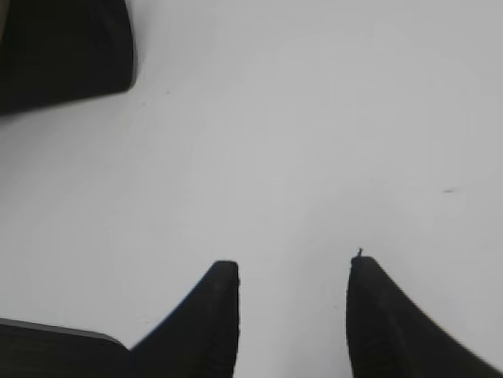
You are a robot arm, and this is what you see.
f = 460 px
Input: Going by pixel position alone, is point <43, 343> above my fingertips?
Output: no
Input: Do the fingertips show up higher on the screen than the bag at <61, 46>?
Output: no
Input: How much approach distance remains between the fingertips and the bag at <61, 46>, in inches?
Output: 12.8 in
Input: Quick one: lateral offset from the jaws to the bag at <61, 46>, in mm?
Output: left: 194 mm
